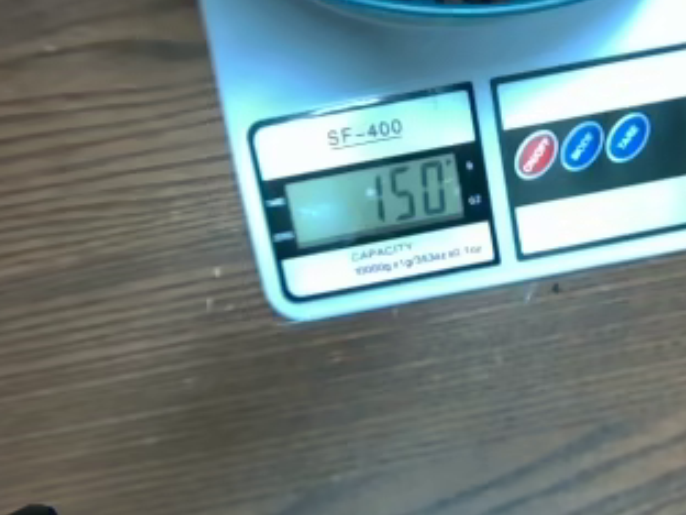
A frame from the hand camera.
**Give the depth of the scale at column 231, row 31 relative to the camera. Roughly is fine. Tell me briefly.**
Measured from the camera, the scale at column 231, row 31 is 22 cm away.

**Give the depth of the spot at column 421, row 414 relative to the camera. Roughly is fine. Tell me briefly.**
Measured from the camera, the spot at column 421, row 414 is 24 cm away.

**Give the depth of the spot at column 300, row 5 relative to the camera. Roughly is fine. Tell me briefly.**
Measured from the camera, the spot at column 300, row 5 is 21 cm away.

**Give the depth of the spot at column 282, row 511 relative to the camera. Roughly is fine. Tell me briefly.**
Measured from the camera, the spot at column 282, row 511 is 24 cm away.

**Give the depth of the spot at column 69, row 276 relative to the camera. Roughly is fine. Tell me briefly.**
Measured from the camera, the spot at column 69, row 276 is 25 cm away.

